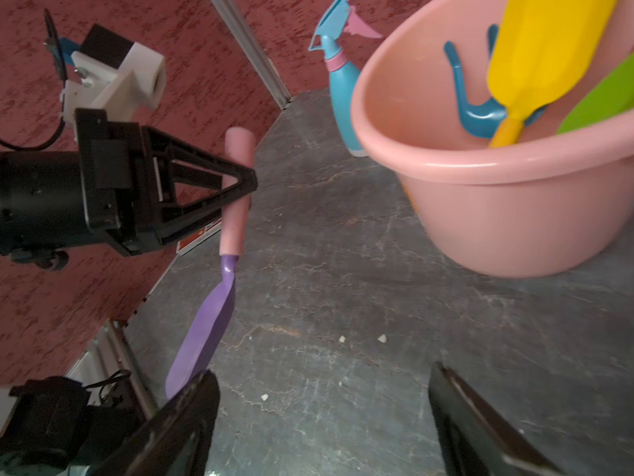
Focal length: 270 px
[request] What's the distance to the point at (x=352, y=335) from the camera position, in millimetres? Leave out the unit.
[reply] 309
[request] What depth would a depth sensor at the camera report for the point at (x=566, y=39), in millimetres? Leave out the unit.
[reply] 192
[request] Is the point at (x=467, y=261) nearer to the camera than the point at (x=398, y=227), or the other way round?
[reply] point at (x=467, y=261)
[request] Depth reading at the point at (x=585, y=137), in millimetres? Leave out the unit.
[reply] 106
